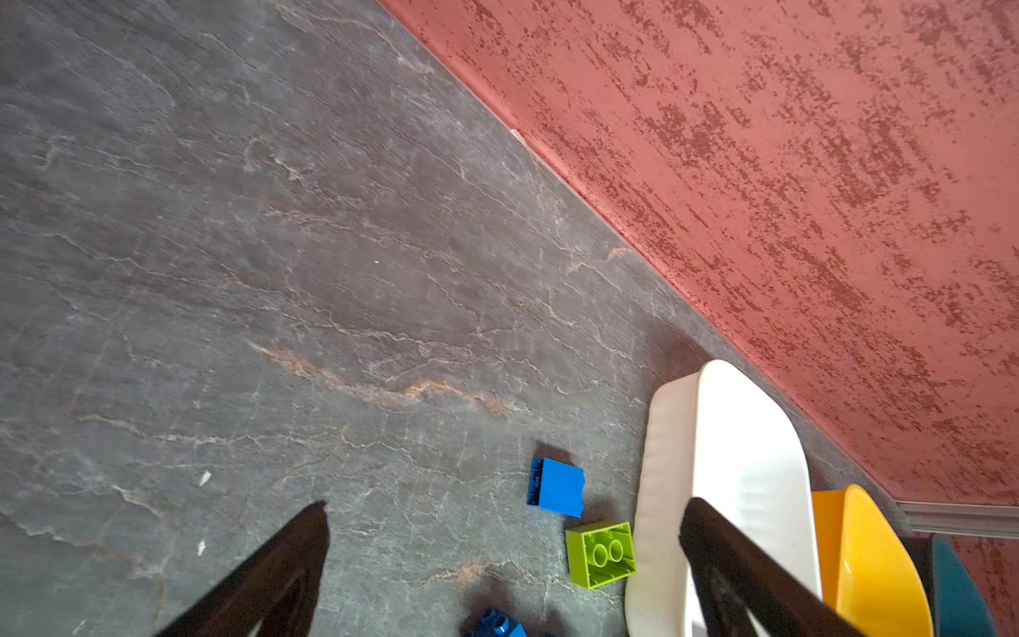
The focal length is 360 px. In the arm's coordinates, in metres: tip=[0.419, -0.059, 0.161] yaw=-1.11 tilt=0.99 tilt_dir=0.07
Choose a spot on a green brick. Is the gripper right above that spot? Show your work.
Green brick: at (599, 545)
Where the gripper would land: (374, 504)
Error right in the image ≈ 0.156 m
Error up in the image ≈ -0.028 m
Image right, in the arm's axes = (cos(yaw), sin(yaw)) = (cos(-1.11), sin(-1.11)) = (0.445, -0.896)
Image up, in the arm's axes = (-sin(yaw), cos(yaw)) = (0.896, 0.445)
Move = error right · image right + error up · image up = 0.156 · (0.445, -0.896) + (-0.028) · (0.896, 0.445) = (0.044, -0.152) m
Target = tip + move = (0.419, -0.059) + (0.044, -0.152) = (0.463, -0.211) m
Length of the move = √(0.044² + (-0.152)²) = 0.158 m
Lined up (within 0.02 m)? 0.158 ≥ 0.02, so no
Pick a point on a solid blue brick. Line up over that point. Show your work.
Solid blue brick: at (557, 481)
Where the gripper would land: (374, 504)
Error right in the image ≈ 0.124 m
Error up in the image ≈ 0.012 m
Image right, in the arm's axes = (cos(yaw), sin(yaw)) = (cos(-1.11), sin(-1.11)) = (0.445, -0.896)
Image up, in the arm's axes = (-sin(yaw), cos(yaw)) = (0.896, 0.445)
Move = error right · image right + error up · image up = 0.124 · (0.445, -0.896) + 0.012 · (0.896, 0.445) = (0.066, -0.106) m
Target = tip + move = (0.419, -0.059) + (0.066, -0.106) = (0.485, -0.165) m
Length of the move = √(0.066² + (-0.106)²) = 0.125 m
Lined up to begin with (within 0.02 m)? 0.125 ≥ 0.02, so no
